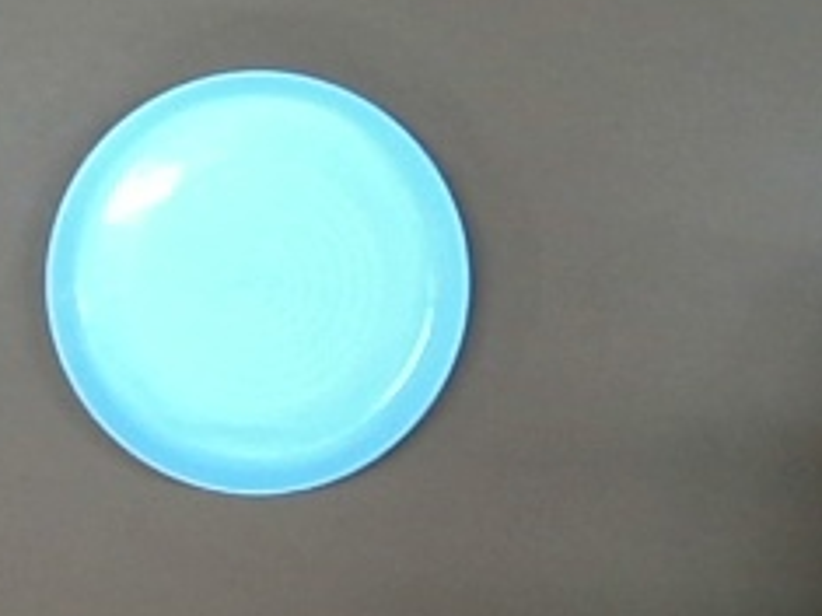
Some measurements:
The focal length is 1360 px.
Question: Width of the light blue plate please. Answer in centimetres. Leave out the unit.
Answer: 18.6

Question: i need the depth for the light blue plate
Answer in centimetres. Leave out the unit.
Answer: 60.7

